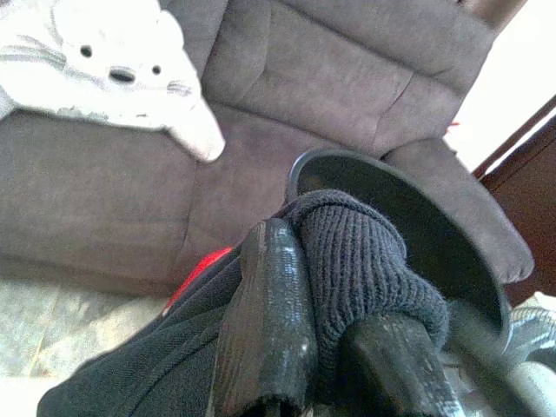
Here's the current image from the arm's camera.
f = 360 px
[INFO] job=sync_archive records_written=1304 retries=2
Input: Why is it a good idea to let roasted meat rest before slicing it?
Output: Resting lets the juices settle back into the meat so that less runs out when it is cut.
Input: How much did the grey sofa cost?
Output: I can't tell the sofa's price from a photo.
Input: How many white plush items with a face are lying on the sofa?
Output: There is one white plush item with a face on the sofa.
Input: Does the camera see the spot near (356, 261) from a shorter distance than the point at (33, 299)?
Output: yes
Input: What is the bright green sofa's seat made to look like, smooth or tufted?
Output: The sofa is grey, not bright green.
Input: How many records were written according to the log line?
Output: 1304 records
